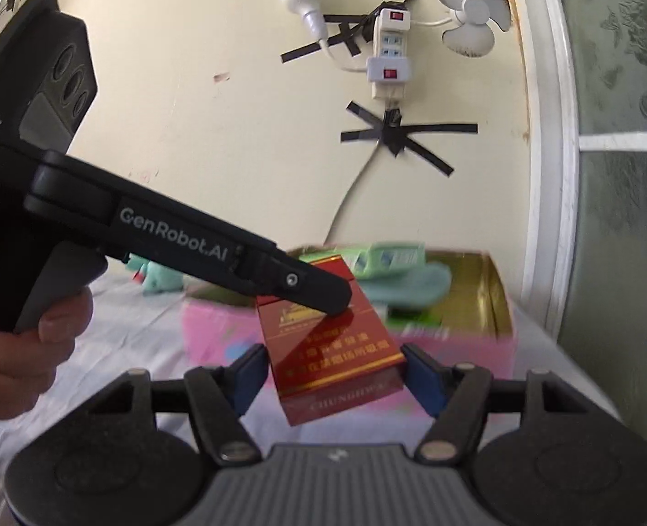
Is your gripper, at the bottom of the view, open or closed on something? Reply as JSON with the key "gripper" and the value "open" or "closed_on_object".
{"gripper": "closed_on_object"}
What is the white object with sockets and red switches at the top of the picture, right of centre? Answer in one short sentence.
It is a power strip fixed to the wall.
How much is the distance from the teal plush toy located at (161, 279) to point (227, 164)?
239 millimeters
is the spot located at (138, 318) closer than 980 millimeters to the camera
Yes or no?
yes
The power strip located at (387, 55) and the teal plush toy located at (161, 279): which one is nearer to the camera?
the power strip
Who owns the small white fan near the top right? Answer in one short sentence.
I can't tell who owns the fan from this photo.
